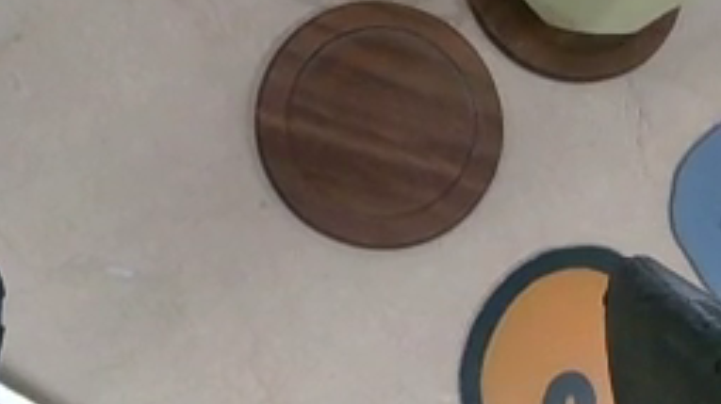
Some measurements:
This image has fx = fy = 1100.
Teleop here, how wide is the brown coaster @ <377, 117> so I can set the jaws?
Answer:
90 mm
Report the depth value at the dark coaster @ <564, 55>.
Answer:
414 mm
